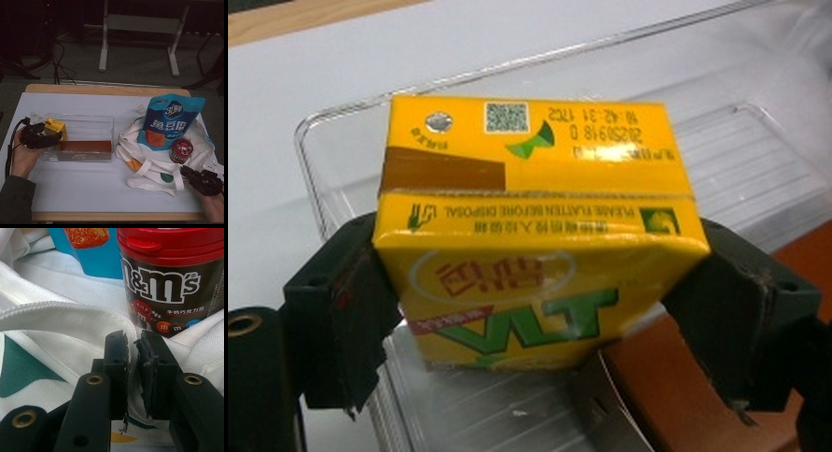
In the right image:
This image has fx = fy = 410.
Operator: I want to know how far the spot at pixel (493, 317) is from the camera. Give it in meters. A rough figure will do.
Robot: About 0.09 meters.
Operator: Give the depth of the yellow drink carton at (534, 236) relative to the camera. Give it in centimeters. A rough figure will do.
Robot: It's roughly 7 centimeters from the lens.
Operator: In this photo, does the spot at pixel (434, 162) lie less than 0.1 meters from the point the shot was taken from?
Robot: Yes
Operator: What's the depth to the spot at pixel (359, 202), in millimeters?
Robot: Around 207 millimeters.
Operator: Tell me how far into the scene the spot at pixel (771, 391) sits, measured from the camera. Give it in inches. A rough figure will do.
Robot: Looks like 3 inches.
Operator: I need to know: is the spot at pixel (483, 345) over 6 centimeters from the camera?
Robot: Yes
